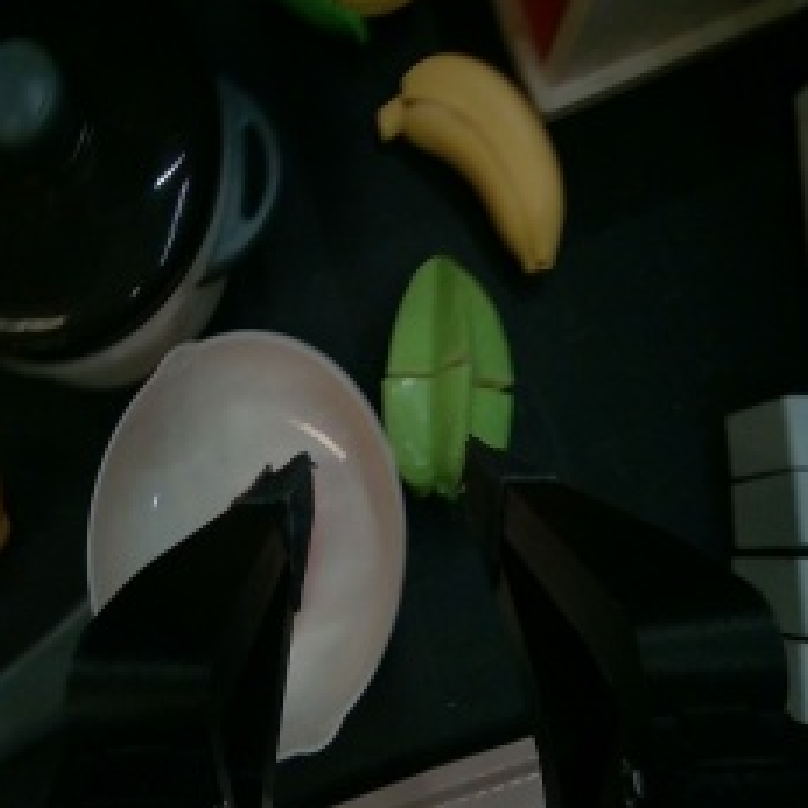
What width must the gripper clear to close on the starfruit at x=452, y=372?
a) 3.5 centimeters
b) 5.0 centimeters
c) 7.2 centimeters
b

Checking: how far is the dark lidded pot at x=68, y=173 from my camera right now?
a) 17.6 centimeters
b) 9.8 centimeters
a

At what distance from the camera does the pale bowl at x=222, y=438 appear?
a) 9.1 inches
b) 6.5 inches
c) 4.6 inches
a

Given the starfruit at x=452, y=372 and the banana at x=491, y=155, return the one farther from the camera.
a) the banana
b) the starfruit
a

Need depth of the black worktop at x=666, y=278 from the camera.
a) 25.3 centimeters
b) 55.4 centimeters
a

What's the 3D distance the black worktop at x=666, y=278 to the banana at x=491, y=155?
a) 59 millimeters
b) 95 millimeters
b

